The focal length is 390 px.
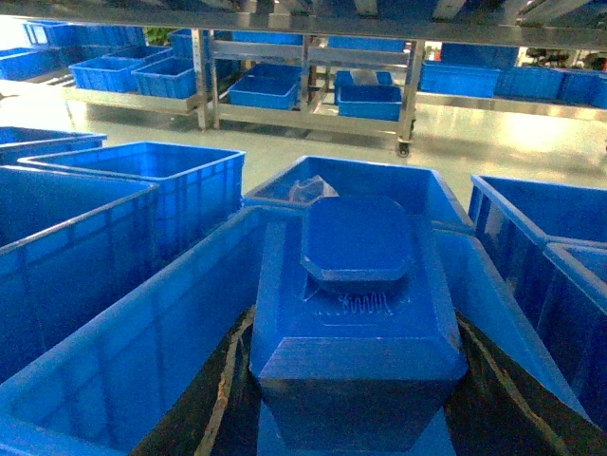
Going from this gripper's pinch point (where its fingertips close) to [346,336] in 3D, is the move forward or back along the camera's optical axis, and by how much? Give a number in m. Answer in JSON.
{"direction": "back", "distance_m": 0.028}

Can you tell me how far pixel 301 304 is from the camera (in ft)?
0.253

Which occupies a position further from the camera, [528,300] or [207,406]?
[528,300]

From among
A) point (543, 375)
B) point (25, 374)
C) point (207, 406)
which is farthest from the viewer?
point (543, 375)

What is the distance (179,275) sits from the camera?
0.351 metres

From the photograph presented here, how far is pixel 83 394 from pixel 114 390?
3.1 centimetres

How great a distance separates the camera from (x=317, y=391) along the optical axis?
76 mm

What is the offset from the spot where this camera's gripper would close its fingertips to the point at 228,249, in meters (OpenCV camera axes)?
(-0.110, -0.007, 0.362)

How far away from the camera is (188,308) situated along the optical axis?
1.225 feet

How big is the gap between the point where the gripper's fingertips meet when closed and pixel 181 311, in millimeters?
295

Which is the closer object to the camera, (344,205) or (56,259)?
(344,205)

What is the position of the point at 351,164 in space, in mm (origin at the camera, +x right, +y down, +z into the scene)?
(98, -179, 961)

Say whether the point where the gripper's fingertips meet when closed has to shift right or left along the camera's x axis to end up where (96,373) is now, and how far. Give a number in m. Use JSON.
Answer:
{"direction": "left", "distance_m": 0.150}

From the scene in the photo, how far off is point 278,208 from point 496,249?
442 millimetres

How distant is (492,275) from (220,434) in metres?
0.392

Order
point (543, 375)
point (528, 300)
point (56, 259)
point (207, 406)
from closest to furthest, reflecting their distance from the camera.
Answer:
point (207, 406) → point (543, 375) → point (56, 259) → point (528, 300)

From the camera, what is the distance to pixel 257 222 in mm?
554

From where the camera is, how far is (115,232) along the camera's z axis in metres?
0.523

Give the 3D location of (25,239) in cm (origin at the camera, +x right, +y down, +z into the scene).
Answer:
(-28.8, 0.4, 38.3)

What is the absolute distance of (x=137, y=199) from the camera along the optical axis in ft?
1.864

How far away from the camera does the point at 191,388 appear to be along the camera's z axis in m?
0.068

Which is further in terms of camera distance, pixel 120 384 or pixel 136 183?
pixel 136 183

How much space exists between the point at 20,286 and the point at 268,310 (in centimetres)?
41.1

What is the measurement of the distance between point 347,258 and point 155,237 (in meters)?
0.621

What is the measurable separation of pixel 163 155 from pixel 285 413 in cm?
107.5

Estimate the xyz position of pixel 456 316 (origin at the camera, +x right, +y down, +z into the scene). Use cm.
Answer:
(3.0, 1.7, 8.0)

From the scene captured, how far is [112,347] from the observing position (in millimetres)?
264
